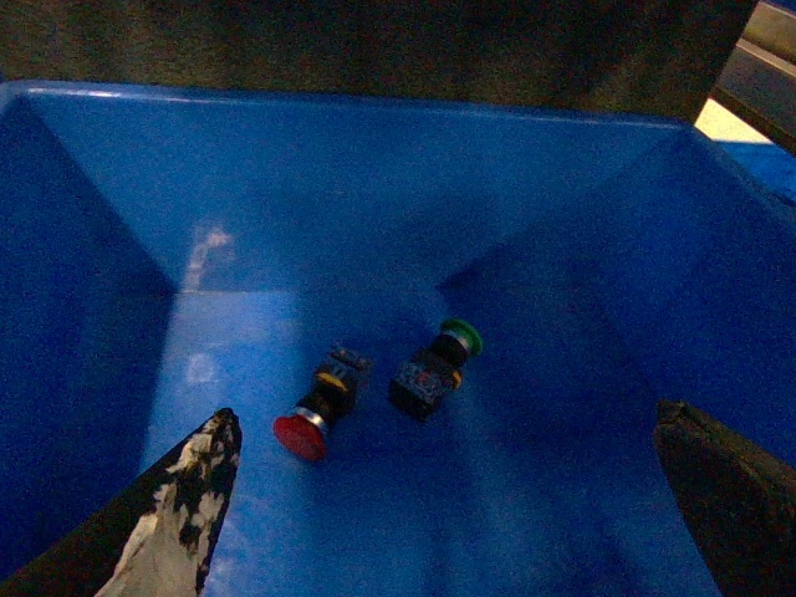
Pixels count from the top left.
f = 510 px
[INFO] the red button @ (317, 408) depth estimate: 0.32m.
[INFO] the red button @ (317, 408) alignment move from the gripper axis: 0.07m left / 0.15m down.
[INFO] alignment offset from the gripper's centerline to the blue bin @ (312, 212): 0.08m left / 0.06m down.
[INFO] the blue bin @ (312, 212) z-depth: 0.37m.
